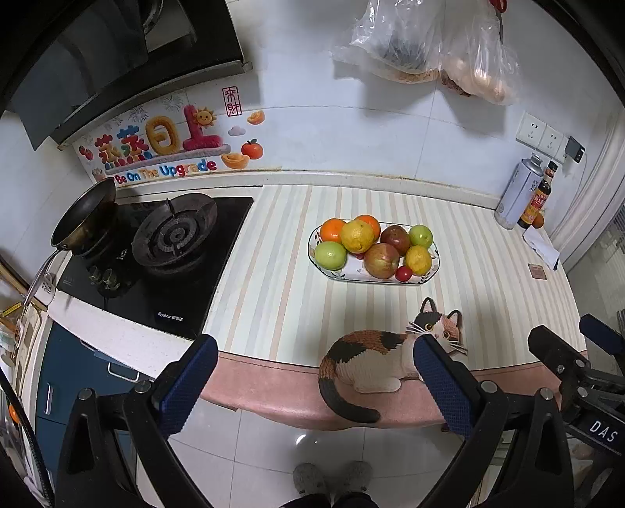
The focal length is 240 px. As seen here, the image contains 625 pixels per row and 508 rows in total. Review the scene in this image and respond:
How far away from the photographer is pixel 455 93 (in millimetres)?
364

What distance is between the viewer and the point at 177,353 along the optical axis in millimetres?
381

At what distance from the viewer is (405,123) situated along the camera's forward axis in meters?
0.46

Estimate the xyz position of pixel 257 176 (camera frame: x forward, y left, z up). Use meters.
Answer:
(0.632, 0.160, 0.253)

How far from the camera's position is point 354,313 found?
1.392 feet

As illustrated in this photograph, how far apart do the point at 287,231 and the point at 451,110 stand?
49.6 cm

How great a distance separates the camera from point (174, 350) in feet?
1.26

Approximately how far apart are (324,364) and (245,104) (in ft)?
1.92

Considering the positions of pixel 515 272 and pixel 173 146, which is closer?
pixel 515 272

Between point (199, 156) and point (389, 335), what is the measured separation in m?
0.68

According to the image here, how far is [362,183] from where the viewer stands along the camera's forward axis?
2.031 feet

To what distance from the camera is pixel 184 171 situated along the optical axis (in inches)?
25.28

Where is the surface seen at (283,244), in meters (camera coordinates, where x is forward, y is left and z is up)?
(0.524, 0.068, 0.046)

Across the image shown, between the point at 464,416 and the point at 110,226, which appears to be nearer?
the point at 464,416

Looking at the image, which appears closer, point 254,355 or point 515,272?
point 254,355

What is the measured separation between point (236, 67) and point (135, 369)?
63.0 centimetres

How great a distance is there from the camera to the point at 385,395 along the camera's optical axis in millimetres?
335

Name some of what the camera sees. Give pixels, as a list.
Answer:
- frying pan (84, 215)
- black gas stove (172, 250)
